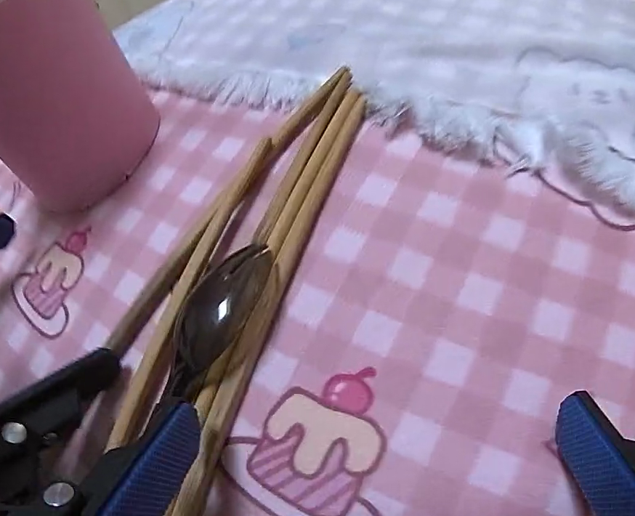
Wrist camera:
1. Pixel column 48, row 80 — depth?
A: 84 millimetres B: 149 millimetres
B
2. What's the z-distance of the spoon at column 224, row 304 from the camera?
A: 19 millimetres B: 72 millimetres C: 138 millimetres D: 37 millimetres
C
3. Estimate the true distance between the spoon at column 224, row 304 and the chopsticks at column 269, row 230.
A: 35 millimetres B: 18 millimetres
A
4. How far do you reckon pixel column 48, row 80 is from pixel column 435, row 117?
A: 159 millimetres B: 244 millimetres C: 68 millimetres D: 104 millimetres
A
